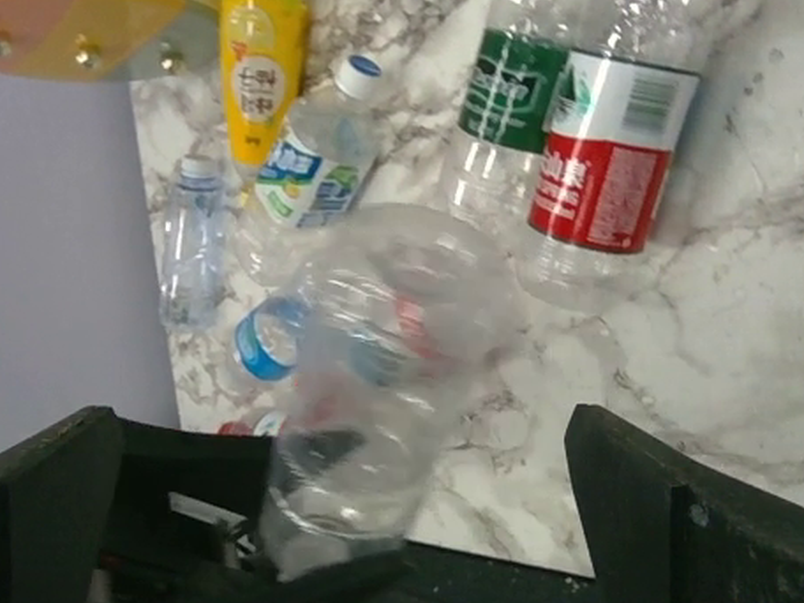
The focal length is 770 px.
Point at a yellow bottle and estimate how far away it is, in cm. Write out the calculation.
Pixel: (261, 14)
Edge pixels: (221, 57), (304, 57)
Size in the image = 304 − 221 = 83 px
Physical size ≈ 6.6 cm
Depth = focal length × physical size ÷ size in the image = 770 × 6.6 ÷ 83 = 61.2 cm
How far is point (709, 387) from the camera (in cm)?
39.9
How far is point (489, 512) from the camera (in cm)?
53.6
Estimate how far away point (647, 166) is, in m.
0.365
